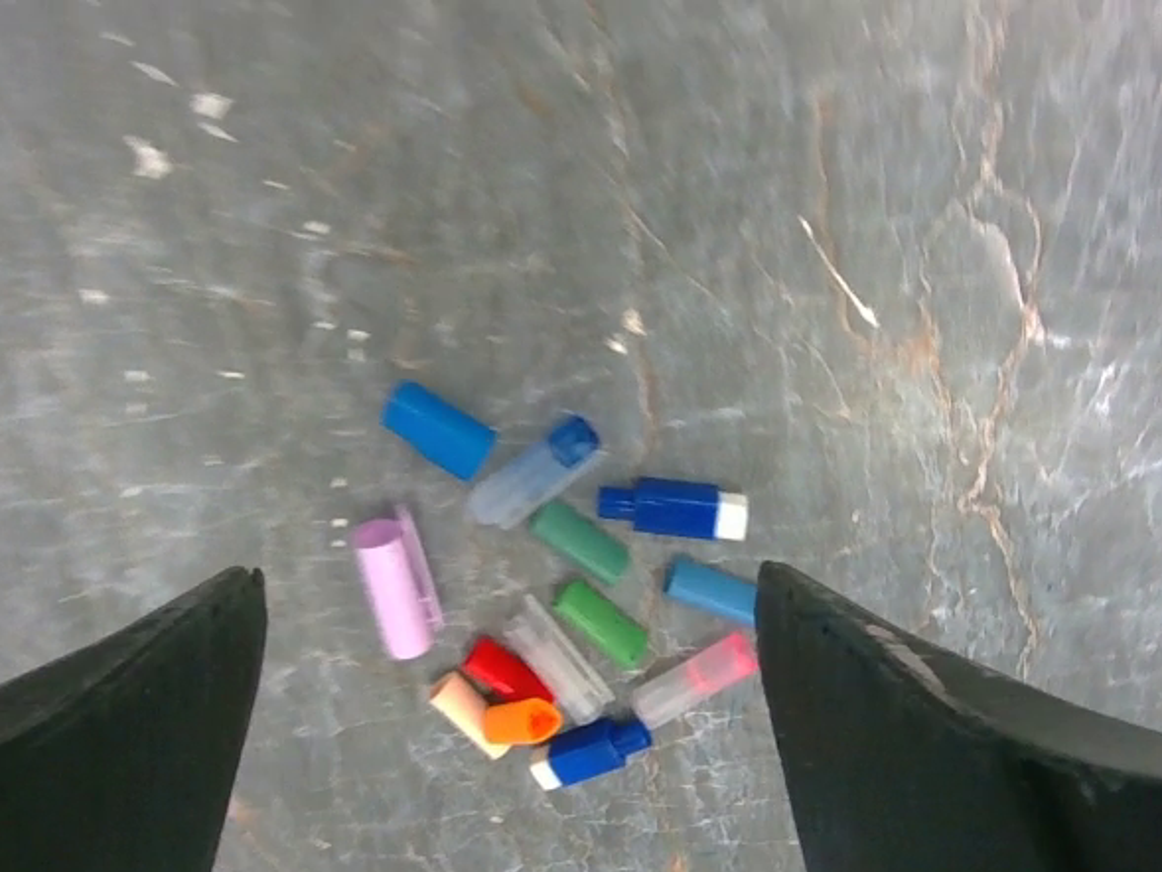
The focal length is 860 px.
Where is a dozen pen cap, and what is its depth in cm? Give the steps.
Position in the image: (579, 539)
Edge pixels: (539, 511), (624, 572)
Size in pixels = sqrt((624 - 539)^2 + (572 - 511)^2) = 105 px
Real size ≈ 3.0 cm
Depth = focal length * real size / size in pixels = 860 * 3.0 / 105 = 24.6 cm
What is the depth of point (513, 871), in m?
0.308
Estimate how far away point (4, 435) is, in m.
0.280
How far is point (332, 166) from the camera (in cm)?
22.9
